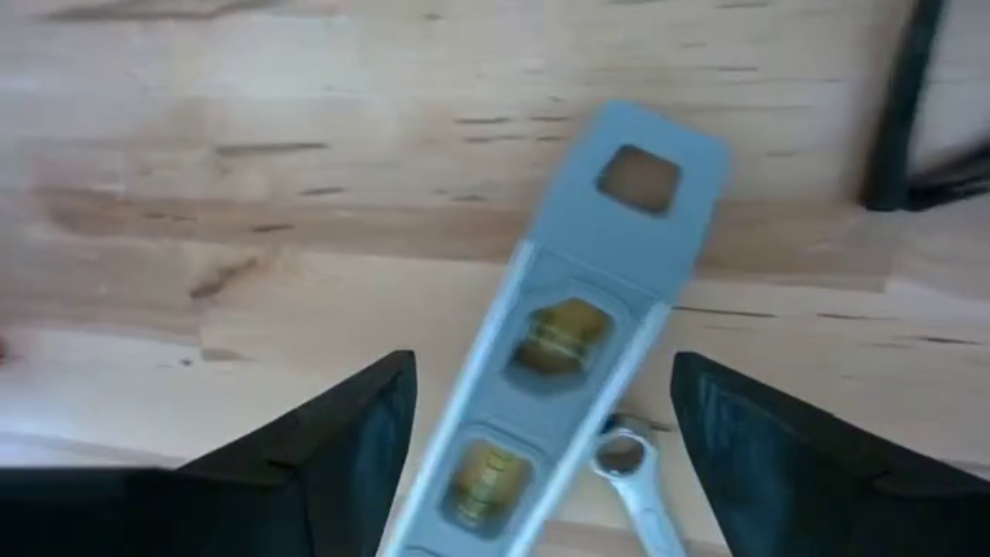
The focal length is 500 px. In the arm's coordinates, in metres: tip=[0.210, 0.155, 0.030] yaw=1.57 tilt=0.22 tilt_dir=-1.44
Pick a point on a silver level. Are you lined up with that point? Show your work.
Silver level: pixel (543, 364)
Where the gripper would land: (555, 323)
Gap right in the picture: about -0.003 m
Gap up in the picture: about -0.013 m
Picture right, in the arm's axes = (cos(yaw), sin(yaw)) = (cos(1.57), sin(1.57)) = (0.001, 1.000)
Picture up, in the arm's axes = (-sin(yaw), cos(yaw)) = (-1.000, 0.001)
Move = gap right * picture right + gap up * picture up = -0.003 * (0.001, 1.000) + (-0.013) * (-1.000, 0.001) = (0.013, -0.003) m
New position = tip + move = (0.210, 0.155) + (0.013, -0.003) = (0.223, 0.152) m
Distance to move = sqrt(0.013^2 + (-0.003)^2) = 0.013 m
Lined up (within 0.02 m)? 0.013 < 0.02, so yes
